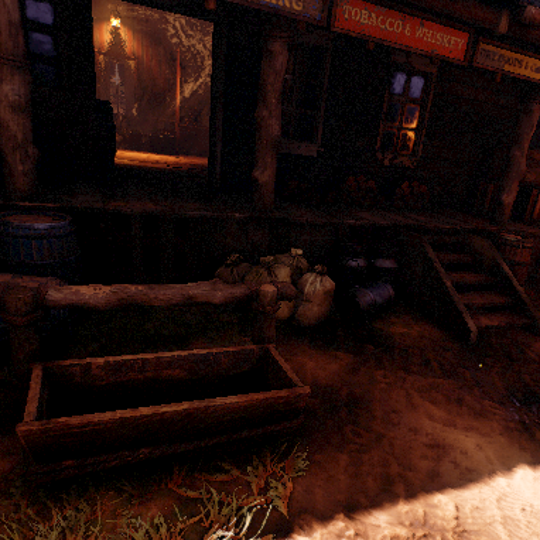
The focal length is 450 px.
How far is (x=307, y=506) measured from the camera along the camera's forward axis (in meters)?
2.44

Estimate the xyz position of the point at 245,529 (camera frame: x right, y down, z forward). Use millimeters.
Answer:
(-122, 1322, 2171)

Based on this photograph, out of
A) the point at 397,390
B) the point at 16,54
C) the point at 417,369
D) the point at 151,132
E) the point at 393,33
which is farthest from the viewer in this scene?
the point at 151,132

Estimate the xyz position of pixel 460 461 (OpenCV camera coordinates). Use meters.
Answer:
(1.33, 1.35, 2.89)

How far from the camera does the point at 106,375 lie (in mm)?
2904

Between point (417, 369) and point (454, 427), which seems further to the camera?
point (417, 369)

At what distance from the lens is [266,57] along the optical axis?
519cm

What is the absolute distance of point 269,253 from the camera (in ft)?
18.7

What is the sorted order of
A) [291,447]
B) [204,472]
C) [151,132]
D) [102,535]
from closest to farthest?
[102,535] → [204,472] → [291,447] → [151,132]

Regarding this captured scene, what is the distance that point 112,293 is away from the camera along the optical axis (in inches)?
118

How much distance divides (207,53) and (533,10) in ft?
34.2

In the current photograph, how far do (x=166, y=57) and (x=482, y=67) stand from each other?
1022 centimetres

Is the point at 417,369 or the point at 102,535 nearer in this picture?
the point at 102,535

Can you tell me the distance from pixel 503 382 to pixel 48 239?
4.37 meters

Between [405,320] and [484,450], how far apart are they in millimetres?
2545

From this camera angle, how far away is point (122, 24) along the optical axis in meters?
13.3

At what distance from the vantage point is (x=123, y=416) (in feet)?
7.73

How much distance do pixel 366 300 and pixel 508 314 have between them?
1.98 m

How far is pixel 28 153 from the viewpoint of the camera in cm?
473

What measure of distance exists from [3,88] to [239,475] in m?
3.98

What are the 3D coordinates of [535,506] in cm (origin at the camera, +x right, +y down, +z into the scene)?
(166, 149, 250)

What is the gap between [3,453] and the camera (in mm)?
2746
